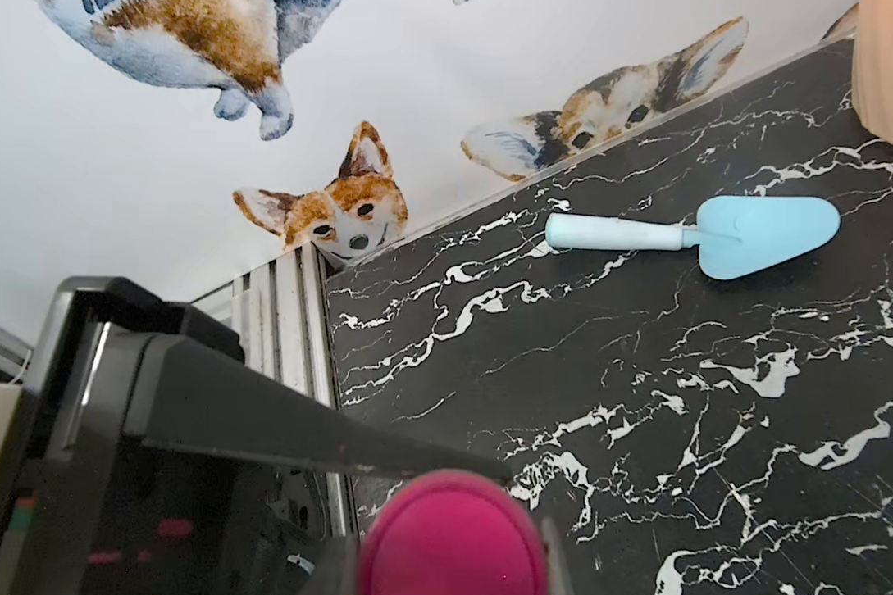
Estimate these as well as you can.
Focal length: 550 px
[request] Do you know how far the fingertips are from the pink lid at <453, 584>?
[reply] Roughly 4 millimeters.
